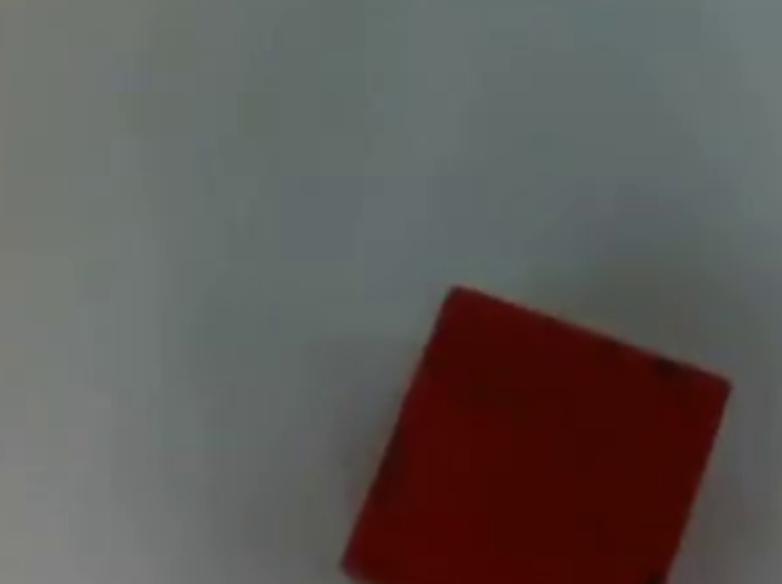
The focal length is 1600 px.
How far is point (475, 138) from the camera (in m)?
0.323
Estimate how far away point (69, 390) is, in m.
0.308
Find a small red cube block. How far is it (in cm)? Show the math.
Position in the image: (546, 459)
Opposite edges: (395, 432), (680, 532)
Span in the image = √((680 − 395)² + (532 − 432)²) = 302 px
Actual span ≈ 4.8 cm
Distance from the camera = focal length × actual span ÷ span in the image = 1600 × 4.8 ÷ 302 = 25.4 cm
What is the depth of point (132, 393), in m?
0.307
